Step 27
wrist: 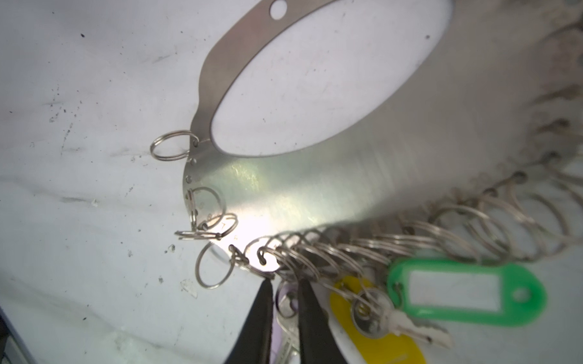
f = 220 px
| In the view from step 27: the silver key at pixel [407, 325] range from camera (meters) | 0.094 |
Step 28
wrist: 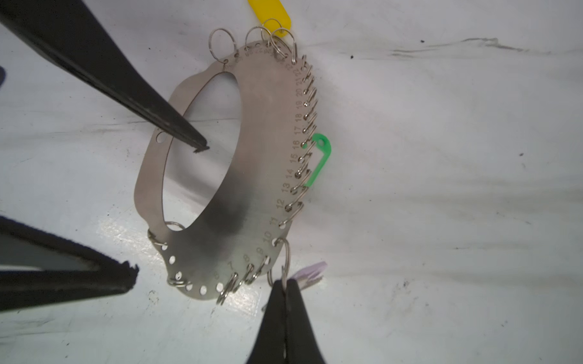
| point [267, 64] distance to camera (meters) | 0.162 |
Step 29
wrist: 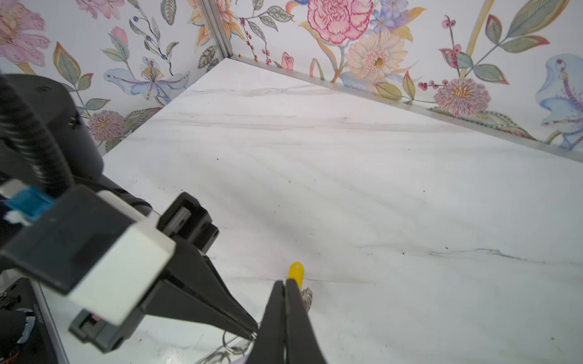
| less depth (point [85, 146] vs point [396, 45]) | point [85, 146] |
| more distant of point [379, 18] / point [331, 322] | point [379, 18] |
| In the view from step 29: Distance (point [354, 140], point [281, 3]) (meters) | 0.377 |
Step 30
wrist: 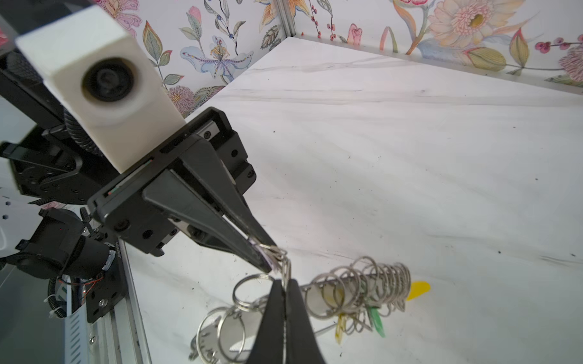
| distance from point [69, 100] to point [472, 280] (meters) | 0.367 |
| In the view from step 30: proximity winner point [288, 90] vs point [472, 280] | point [472, 280] |
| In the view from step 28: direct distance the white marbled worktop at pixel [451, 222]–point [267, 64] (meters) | 0.196 |
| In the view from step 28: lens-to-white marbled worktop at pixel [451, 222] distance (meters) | 0.190 |
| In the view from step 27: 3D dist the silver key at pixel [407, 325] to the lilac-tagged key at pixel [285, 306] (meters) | 0.053 |
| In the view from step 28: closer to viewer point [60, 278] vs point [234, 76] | point [60, 278] |
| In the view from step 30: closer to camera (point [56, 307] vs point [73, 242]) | point [73, 242] |
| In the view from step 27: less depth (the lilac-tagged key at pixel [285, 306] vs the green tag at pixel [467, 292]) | green tag |
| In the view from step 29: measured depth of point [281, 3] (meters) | 0.522 |
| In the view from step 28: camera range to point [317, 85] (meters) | 0.176 |
